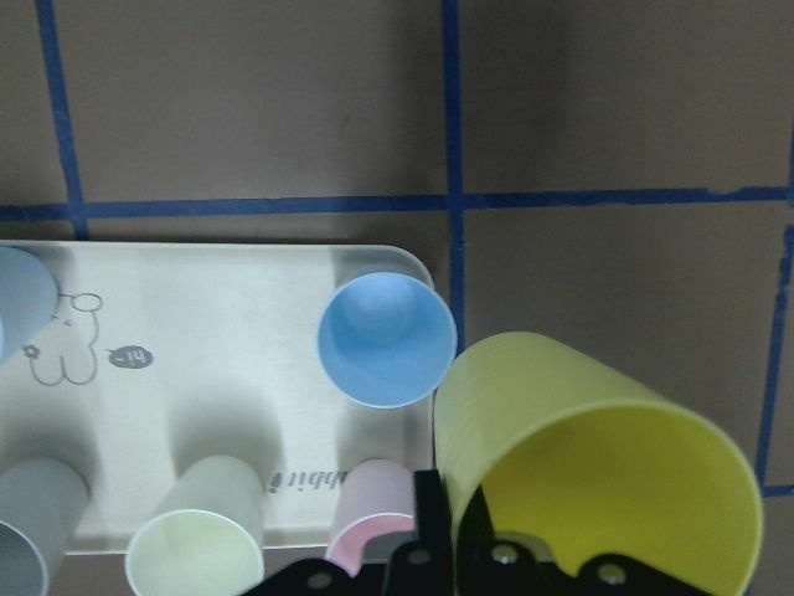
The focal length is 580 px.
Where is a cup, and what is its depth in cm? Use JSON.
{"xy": [200, 545], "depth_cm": 33.9}
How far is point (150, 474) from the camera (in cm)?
40.3
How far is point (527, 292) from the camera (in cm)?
40.1
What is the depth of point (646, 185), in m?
0.391
